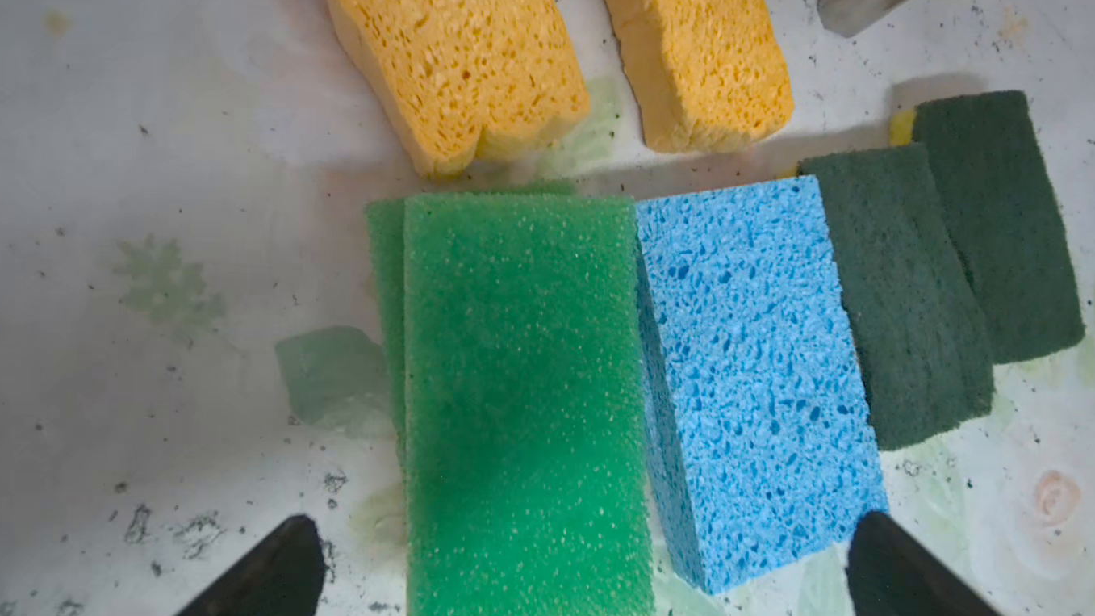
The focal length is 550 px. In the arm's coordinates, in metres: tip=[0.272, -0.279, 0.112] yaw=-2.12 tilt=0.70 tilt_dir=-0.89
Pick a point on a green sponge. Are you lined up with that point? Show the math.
Green sponge: pixel (524, 440)
Going straight down, the gripper lands at: (524, 480)
Offset right in the image: about 0.000 m
Offset up in the image: about 0.009 m
Image right, in the arm's axes = (cos(yaw), sin(yaw)) = (cos(-2.12), sin(-2.12)) = (-0.522, -0.853)
Image up, in the arm's axes = (-sin(yaw), cos(yaw)) = (0.853, -0.522)
Move = offset right * image right + offset up * image up = 0.000 * (-0.522, -0.853) + 0.009 * (0.853, -0.522) = (0.008, -0.005) m
New position = tip + move = (0.272, -0.279) + (0.008, -0.005) = (0.280, -0.284) m
Length of the move = sqrt(0.008^2 + (-0.005)^2) = 0.009 m
Lined up (within 0.02 m)? 0.009 < 0.02, so yes
